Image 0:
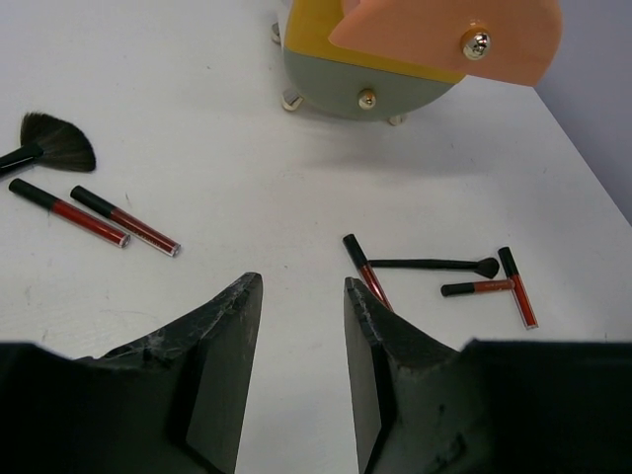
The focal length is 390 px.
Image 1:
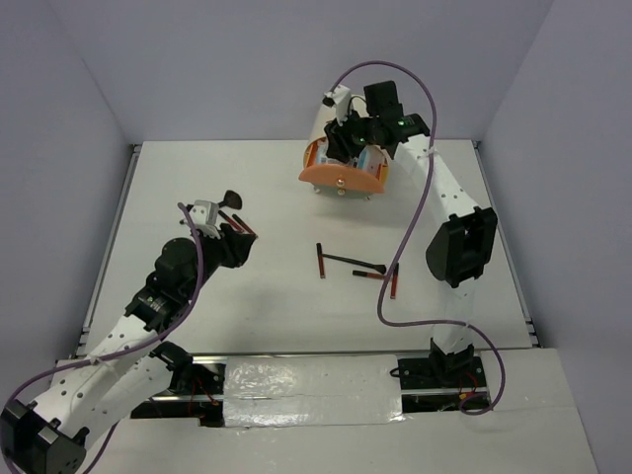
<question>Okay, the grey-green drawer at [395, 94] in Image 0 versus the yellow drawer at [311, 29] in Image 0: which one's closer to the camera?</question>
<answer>yellow drawer</answer>
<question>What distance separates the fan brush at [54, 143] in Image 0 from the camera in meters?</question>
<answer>0.352</answer>
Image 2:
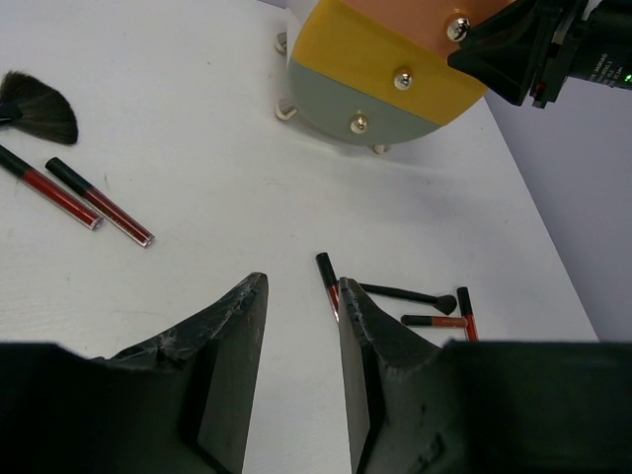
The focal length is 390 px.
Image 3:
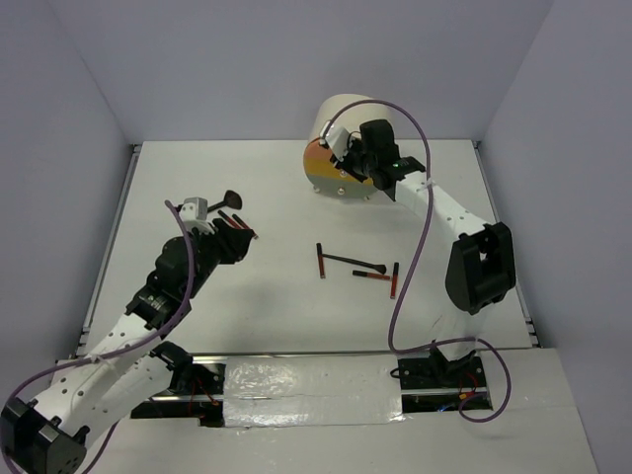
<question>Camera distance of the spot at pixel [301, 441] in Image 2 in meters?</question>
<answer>0.340</answer>
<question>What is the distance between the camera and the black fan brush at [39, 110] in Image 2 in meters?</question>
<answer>0.333</answer>
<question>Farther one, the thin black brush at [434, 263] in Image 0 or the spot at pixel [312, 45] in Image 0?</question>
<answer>thin black brush at [434, 263] in Image 0</answer>
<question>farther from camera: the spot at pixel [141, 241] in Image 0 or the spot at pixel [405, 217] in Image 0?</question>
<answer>spot at pixel [405, 217] in Image 0</answer>
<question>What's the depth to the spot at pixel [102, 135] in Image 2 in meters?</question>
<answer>0.358</answer>
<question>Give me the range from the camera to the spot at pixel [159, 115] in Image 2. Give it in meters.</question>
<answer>0.398</answer>
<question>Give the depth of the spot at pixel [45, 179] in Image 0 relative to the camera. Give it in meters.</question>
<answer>0.341</answer>
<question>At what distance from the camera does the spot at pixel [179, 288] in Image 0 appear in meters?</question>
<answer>0.340</answer>
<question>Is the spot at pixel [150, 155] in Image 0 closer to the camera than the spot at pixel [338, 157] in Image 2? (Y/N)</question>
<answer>Y</answer>
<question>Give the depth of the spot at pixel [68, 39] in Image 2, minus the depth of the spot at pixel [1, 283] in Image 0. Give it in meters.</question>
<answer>0.086</answer>
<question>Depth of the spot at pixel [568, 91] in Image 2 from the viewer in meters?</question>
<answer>0.716</answer>
